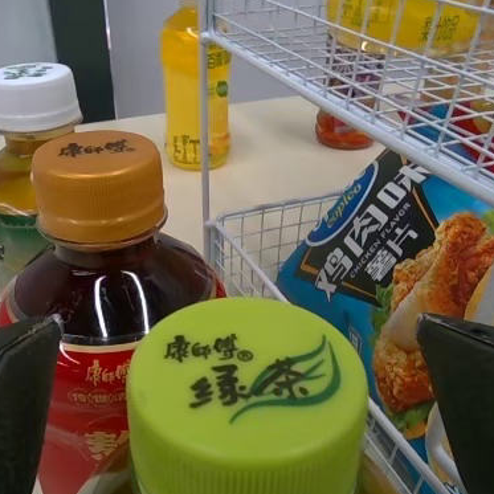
- Turn this picture through a half turn: is the brown cap at (96, 178) then on the right or left of it?
- right
- On a centred gripper, which side is a bumper pad against the brown cap at (96, 178) least needed, right or left?
- right
- Would denying that the white cap at (31, 96) is to the right of the green-capped tea bottle at (243, 492) be a mistake?
- no
- If you slide a card upward over the picture from the bottom, which of the white cap at (31, 96) or the brown cap at (96, 178) disappears sooner?
- the brown cap
- Is the x-value of the white cap at (31, 96) larger than that of the green-capped tea bottle at (243, 492) in the image?
- no
- Does the brown cap at (96, 178) fall short of being as far from the camera as the white cap at (31, 96)?
- yes
